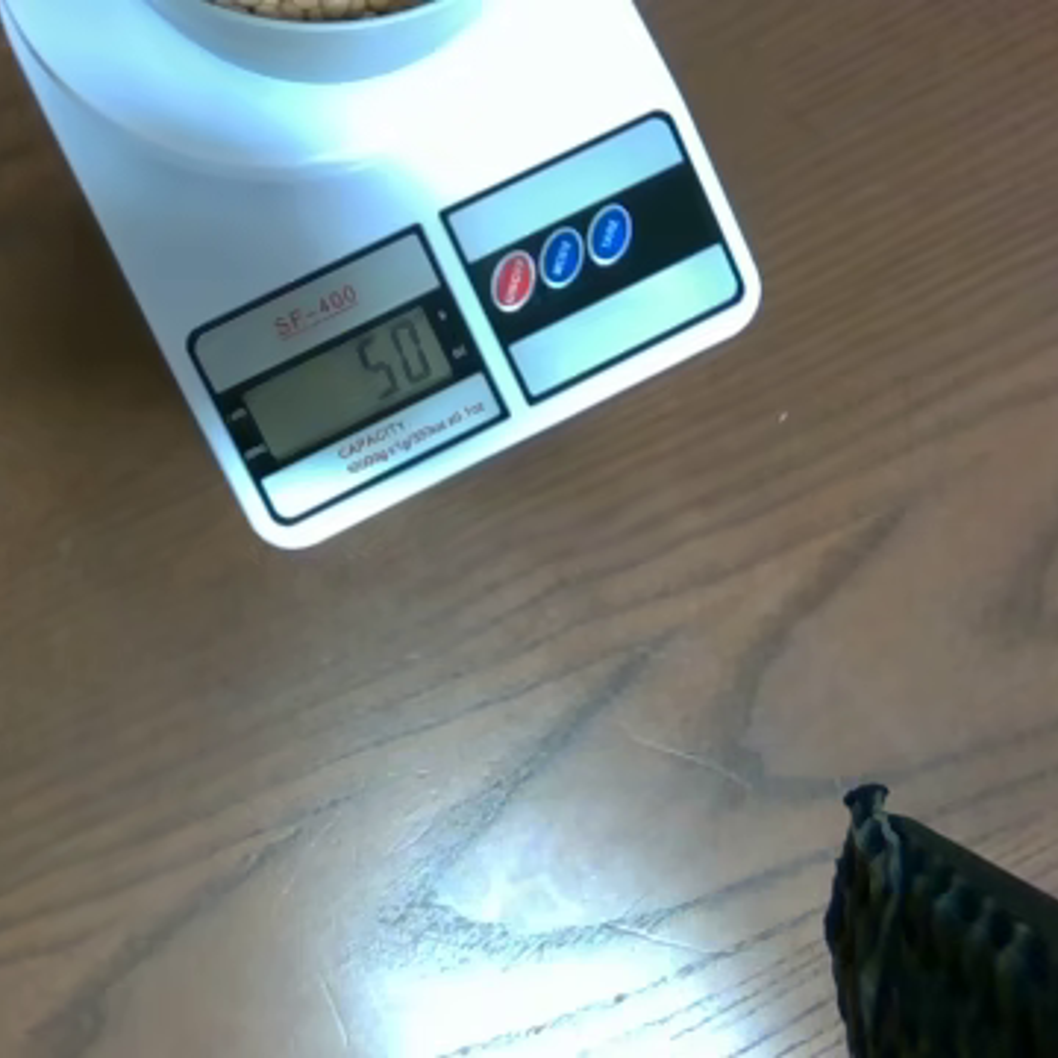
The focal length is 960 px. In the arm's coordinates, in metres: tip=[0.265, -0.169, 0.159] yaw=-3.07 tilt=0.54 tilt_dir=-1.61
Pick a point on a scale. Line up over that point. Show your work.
Scale: at (430, 248)
Going straight down, the gripper lands at: (352, 702)
Offset right in the image ≈ 0.019 m
Offset up in the image ≈ 0.119 m
Image right, in the arm's axes = (cos(yaw), sin(yaw)) = (cos(-3.07), sin(-3.07)) = (-0.997, -0.072)
Image up, in the arm's axes = (-sin(yaw), cos(yaw)) = (0.072, -0.997)
Move = offset right · image right + offset up · image up = 0.019 · (-0.997, -0.072) + 0.119 · (0.072, -0.997) = (-0.010, -0.120) m
Target = tip + move = (0.265, -0.169) + (-0.010, -0.120) = (0.255, -0.289) m
Distance to move = √((-0.010)² + (-0.120)²) = 0.120 m
Lined up to begin with (within 0.02 m)? 0.120 ≥ 0.02, so no
